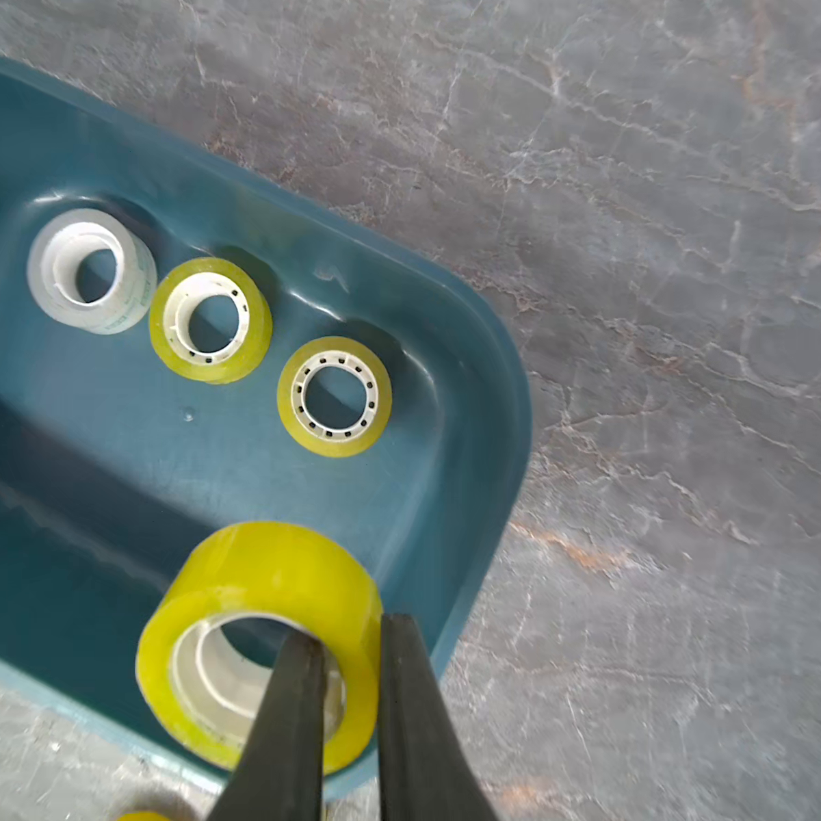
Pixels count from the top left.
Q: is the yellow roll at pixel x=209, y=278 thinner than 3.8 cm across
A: No.
